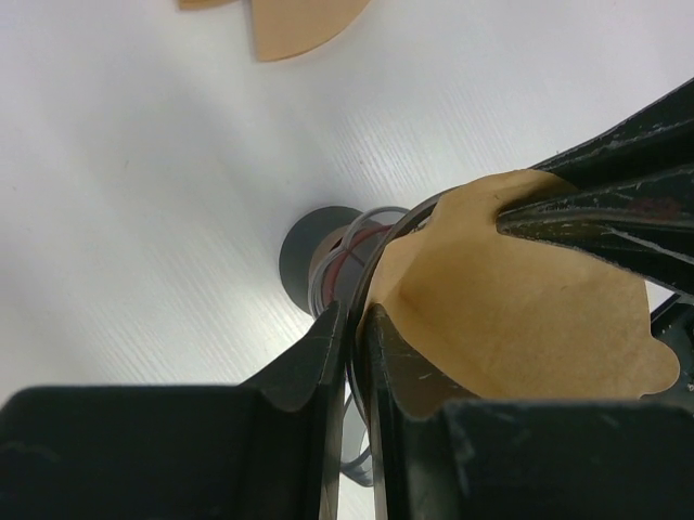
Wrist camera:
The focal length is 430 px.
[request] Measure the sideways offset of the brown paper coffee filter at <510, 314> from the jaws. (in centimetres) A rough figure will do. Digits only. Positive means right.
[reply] 6
